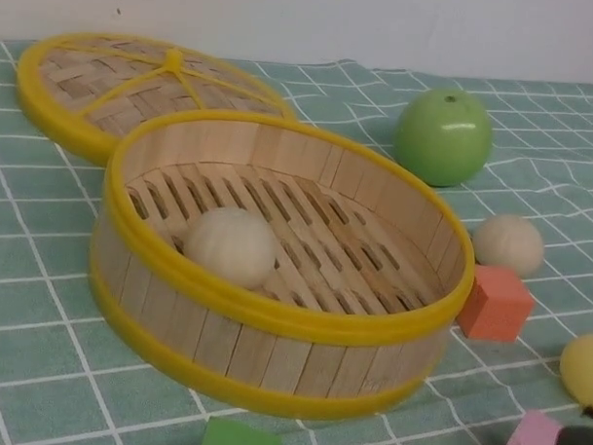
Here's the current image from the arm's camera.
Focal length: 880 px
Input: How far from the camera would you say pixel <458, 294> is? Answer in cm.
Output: Depth: 47.5 centimeters.
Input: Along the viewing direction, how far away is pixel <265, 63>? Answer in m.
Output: 0.862 meters, roughly.
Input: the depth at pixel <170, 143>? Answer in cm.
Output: Maybe 56.0 centimeters.
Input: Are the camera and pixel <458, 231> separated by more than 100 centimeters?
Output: Nope.
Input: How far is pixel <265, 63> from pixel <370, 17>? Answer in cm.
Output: About 12.4 centimeters, straight-line.
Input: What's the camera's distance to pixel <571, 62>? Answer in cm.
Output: Its depth is about 108.9 centimeters.
